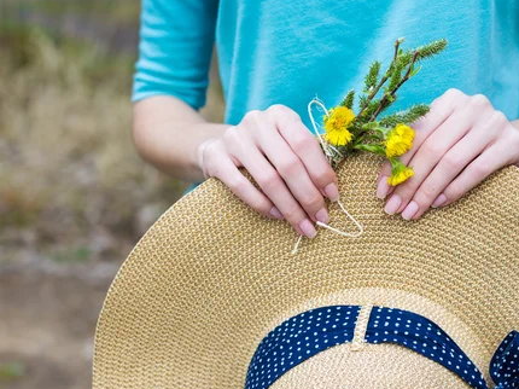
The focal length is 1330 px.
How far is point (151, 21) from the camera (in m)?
1.210
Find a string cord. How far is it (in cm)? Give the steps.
Location: (330, 156)
Opposite edges: (316, 98), (337, 233)
Span in pixels = sqrt((337 - 316)^2 + (233 - 98)^2) = 137 px
Real span ≈ 10.6 cm
Depth = focal length * real span / span in pixels = 1330 * 10.6 / 137 = 102.9 cm
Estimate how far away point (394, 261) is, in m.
1.071
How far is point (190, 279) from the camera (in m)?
1.088
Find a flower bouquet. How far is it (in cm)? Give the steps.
Location: (372, 111)
Opposite edges: (334, 164), (436, 40)
Span in pixels = sqrt((436 - 334)^2 + (164 - 40)^2) = 161 px
Real span ≈ 12.3 cm
Depth = focal length * real span / span in pixels = 1330 * 12.3 / 161 = 101.6 cm
